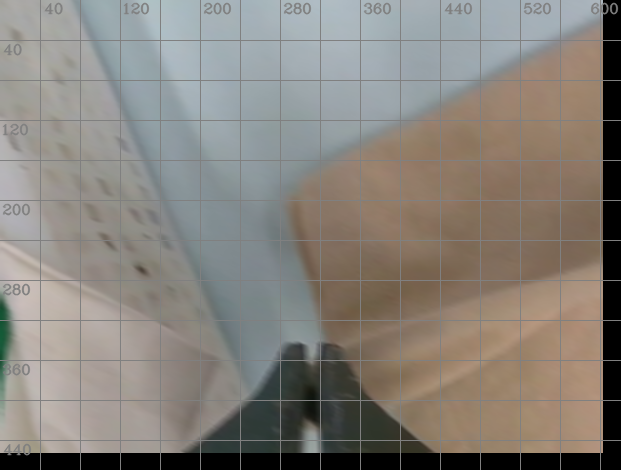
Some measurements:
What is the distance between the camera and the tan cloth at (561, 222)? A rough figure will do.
191 millimetres
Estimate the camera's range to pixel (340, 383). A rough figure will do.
112 millimetres
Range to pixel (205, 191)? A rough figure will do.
248 millimetres
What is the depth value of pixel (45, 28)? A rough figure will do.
228 millimetres
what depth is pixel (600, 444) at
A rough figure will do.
192 millimetres
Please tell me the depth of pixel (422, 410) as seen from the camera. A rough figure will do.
215 millimetres
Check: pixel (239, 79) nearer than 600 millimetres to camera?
yes
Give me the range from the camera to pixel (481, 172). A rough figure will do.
201 millimetres
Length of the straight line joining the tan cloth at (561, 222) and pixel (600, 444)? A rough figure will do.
75 millimetres
